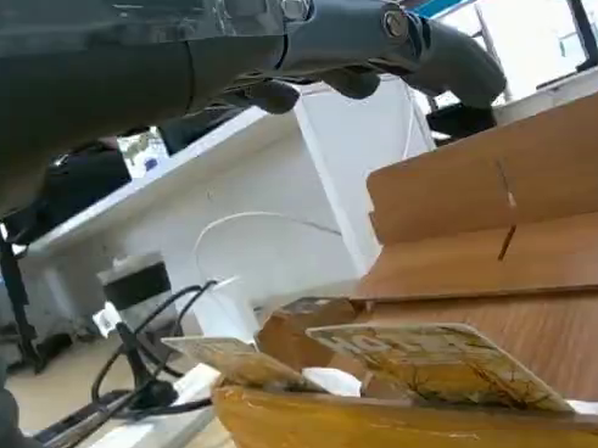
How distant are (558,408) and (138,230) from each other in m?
0.932

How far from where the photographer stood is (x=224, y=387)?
0.794 ft

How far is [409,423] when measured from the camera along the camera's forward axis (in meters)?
0.154

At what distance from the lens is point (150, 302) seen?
0.696 meters

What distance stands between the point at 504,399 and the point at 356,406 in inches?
2.27

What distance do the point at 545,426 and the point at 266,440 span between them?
5.22 inches

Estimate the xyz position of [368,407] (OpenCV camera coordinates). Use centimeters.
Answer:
(2.3, 6.0, 17.0)

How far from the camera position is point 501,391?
12.6cm

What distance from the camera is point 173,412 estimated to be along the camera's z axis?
389mm

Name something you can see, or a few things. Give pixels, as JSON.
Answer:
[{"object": "box", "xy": [590, 286]}]

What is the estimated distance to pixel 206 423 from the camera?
395 mm

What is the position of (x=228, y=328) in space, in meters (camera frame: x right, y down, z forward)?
(-0.066, 0.100, 0.515)

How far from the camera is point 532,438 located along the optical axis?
12.3 centimetres

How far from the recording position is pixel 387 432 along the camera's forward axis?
0.532 feet
